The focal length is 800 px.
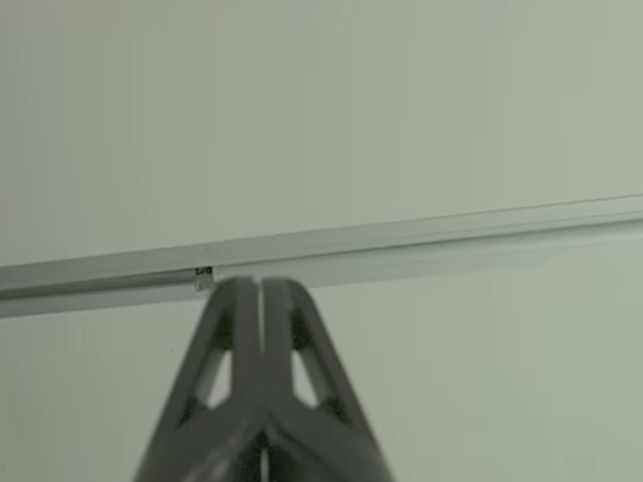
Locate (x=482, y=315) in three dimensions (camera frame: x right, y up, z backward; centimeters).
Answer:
(17.1, -7.9, -85.2)

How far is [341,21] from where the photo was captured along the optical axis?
68.3 centimetres

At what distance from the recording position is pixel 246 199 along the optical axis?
76.0cm

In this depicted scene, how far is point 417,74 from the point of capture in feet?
2.339

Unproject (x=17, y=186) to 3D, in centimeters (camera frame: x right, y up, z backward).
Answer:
(-28.1, 5.0, -72.6)

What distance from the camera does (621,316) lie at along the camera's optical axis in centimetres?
86.7

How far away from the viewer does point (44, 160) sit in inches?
28.18

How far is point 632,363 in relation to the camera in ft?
2.954

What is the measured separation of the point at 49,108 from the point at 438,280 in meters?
0.415

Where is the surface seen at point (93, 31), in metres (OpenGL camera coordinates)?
(-0.191, 0.177, -0.665)

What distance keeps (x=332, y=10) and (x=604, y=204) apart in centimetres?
32.9

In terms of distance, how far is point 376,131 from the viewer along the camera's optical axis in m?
0.738

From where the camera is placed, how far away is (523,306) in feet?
2.788

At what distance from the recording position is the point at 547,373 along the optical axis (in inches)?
35.31

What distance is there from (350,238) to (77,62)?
0.304m
